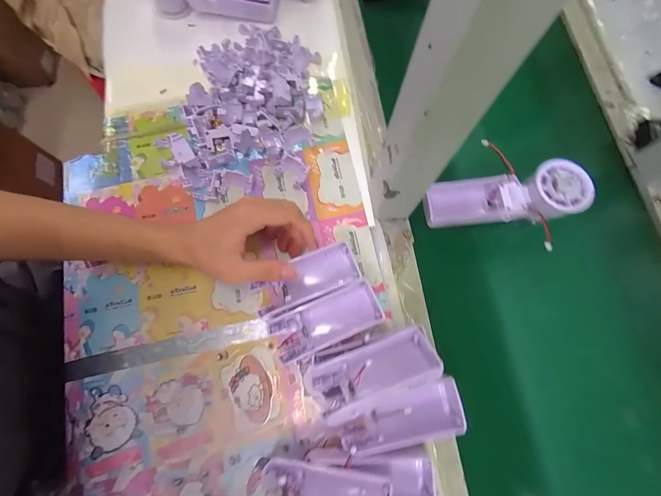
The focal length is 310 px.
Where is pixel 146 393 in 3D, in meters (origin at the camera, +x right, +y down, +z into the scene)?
(-0.179, 0.141, 0.300)

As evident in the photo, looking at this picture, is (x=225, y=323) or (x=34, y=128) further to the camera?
(x=34, y=128)

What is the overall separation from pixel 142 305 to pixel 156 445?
133 millimetres

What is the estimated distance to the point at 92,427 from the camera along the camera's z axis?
29.0 cm

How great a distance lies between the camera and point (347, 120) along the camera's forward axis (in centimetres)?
36.7

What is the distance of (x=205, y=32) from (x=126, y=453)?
0.503 metres

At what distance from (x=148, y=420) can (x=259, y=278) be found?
0.575 ft

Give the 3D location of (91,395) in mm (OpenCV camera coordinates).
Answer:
(-232, 143, 300)

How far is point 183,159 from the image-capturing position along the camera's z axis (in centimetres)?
33.8

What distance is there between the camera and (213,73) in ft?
1.241

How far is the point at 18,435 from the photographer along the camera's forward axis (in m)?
0.317

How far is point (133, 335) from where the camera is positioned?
0.312 m

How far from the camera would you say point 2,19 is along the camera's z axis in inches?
40.25

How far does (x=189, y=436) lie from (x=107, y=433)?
7.7cm

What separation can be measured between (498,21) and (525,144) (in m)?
0.579

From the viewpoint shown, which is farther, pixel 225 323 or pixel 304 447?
pixel 225 323

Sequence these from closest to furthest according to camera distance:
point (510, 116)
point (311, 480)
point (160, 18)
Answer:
point (311, 480)
point (160, 18)
point (510, 116)

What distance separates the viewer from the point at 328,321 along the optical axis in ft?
1.051

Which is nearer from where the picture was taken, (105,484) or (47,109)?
(105,484)

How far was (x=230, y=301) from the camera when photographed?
1.062 ft

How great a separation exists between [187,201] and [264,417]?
0.797 feet

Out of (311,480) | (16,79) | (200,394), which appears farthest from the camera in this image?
(16,79)

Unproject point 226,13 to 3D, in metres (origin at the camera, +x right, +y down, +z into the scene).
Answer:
(-0.137, -0.310, 0.409)
